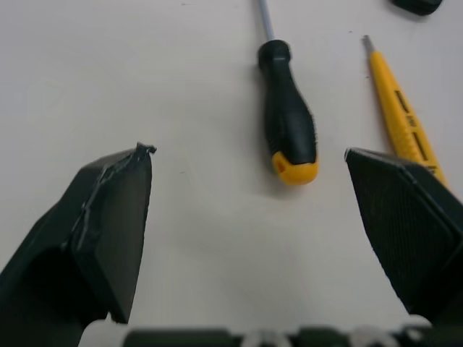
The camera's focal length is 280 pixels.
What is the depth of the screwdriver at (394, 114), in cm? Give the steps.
Physical span ≈ 1.7 cm
Opposite edges: (384, 119), (411, 107)
Span in the image = √((411 - 384)² + (119 - 107)²) = 30 px
Depth = focal length · physical span / span in the image = 280 · 1.7 / 30 = 15.9 cm
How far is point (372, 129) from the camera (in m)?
0.174
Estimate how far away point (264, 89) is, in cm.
18.4
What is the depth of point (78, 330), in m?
0.062
